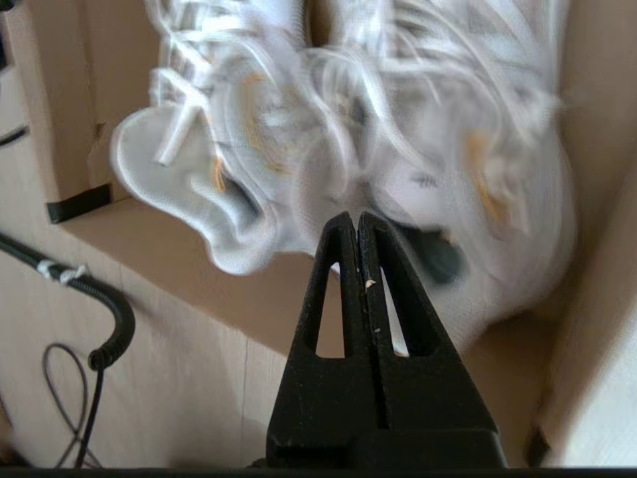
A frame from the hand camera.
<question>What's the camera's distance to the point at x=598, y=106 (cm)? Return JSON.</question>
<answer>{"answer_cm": 22.3}</answer>
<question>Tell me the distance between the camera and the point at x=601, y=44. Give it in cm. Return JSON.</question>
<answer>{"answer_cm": 21.4}</answer>
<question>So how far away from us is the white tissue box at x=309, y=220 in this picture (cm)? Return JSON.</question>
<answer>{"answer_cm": null}</answer>
